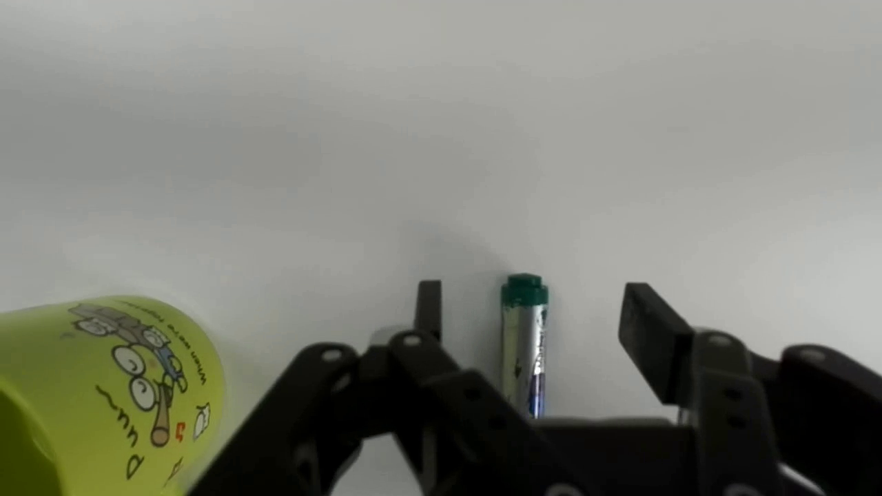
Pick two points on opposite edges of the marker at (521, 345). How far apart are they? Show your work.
Physical size ≈ 1.8 cm
Edge pixels: (501, 345), (545, 345)
Apparent size = 545 - 501 = 44 px
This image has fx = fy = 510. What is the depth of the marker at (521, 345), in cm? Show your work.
Distance = focal length × physical size / apparent size = 510 × 1.8 / 44 = 20.9 cm
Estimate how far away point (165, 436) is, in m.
0.166
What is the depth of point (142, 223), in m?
0.215
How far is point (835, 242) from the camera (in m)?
0.226
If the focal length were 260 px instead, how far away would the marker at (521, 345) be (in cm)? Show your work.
Distance = focal length × physical size / apparent size = 260 × 1.8 / 44 = 10.6 cm
